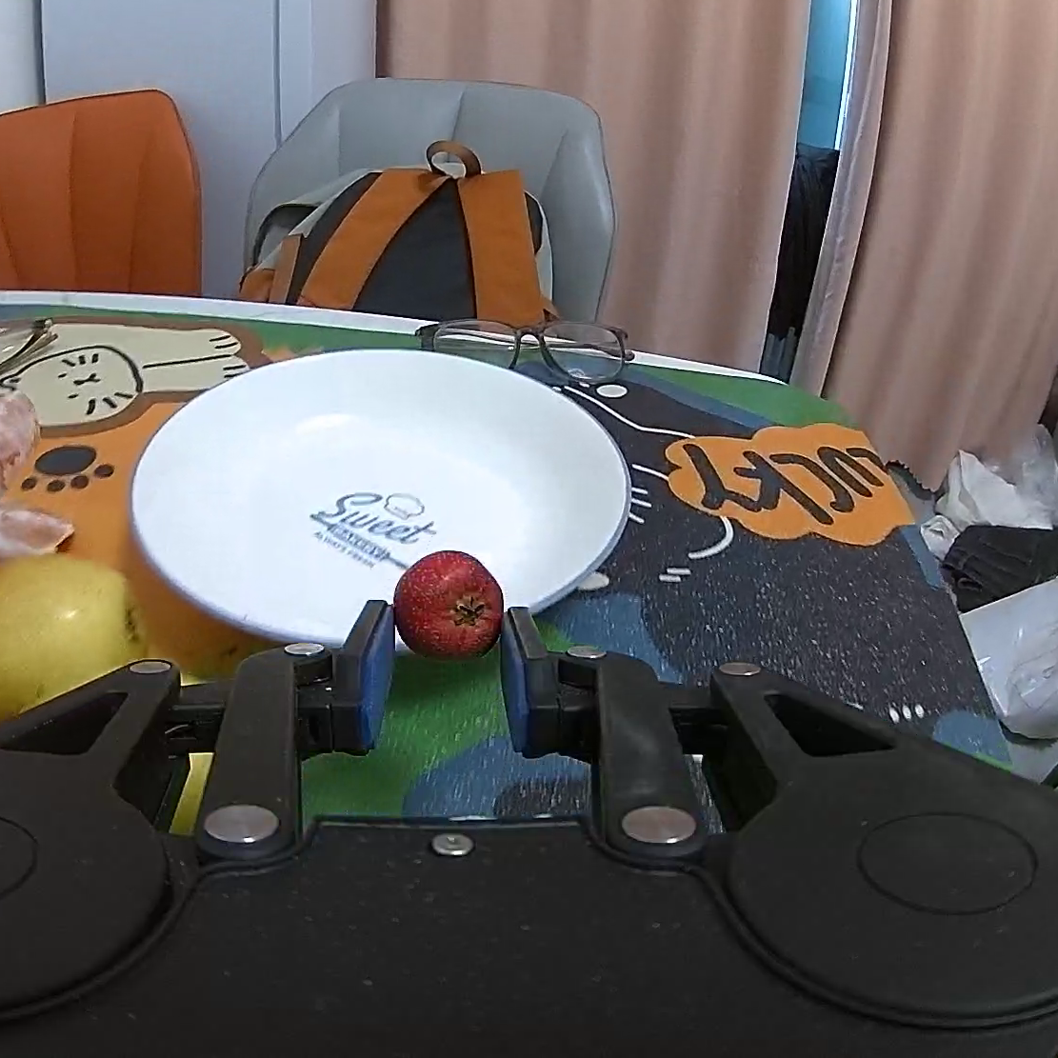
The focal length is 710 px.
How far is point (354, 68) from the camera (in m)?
1.202
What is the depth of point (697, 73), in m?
1.226
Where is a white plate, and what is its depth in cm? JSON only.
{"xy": [286, 496], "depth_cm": 31.3}
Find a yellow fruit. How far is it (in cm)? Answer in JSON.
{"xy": [37, 626], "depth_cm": 17.9}
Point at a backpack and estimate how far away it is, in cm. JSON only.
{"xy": [429, 243], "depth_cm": 73.5}
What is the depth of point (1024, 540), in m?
1.239
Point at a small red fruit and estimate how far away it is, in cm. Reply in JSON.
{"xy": [449, 604], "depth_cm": 14.0}
